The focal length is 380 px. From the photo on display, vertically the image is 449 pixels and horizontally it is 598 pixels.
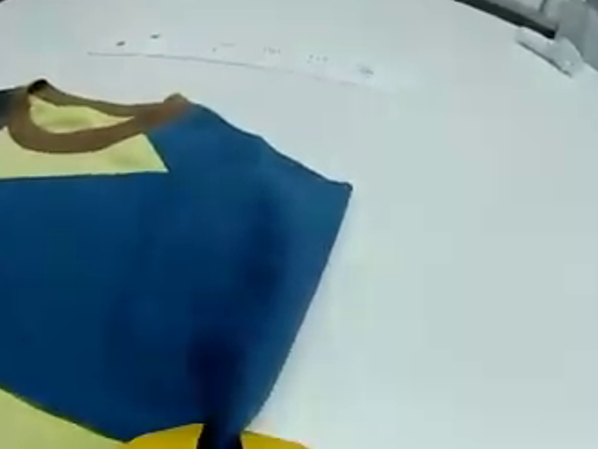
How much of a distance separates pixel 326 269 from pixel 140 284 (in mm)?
78

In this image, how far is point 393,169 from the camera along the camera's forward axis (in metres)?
0.223

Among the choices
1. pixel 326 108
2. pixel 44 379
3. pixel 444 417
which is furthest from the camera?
pixel 326 108

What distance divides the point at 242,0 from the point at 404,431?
495 millimetres

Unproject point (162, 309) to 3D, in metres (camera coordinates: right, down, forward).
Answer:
(-0.049, 0.032, 0.132)

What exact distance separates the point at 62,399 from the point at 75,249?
2.63 inches

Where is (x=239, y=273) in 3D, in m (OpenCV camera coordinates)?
(-0.023, 0.019, 0.148)

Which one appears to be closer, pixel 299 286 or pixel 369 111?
pixel 299 286

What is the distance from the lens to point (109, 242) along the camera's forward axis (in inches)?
5.89

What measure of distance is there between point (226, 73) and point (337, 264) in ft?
0.620

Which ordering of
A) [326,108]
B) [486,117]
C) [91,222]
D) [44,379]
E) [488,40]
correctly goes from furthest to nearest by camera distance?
[488,40]
[486,117]
[326,108]
[91,222]
[44,379]

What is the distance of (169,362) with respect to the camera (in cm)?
11.9

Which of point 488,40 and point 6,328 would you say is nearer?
point 6,328

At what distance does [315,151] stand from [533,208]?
0.506 ft

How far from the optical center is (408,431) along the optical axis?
12.3 cm

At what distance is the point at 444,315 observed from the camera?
0.525 feet

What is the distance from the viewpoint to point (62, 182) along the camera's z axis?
0.560 ft

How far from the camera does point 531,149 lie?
0.926ft

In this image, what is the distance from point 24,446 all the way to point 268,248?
12.2 cm

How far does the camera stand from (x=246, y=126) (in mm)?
231

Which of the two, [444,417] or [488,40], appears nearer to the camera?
[444,417]

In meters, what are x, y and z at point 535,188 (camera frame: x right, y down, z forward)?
(0.177, -0.029, 0.244)

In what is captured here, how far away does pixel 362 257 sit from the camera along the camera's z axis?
0.572 ft
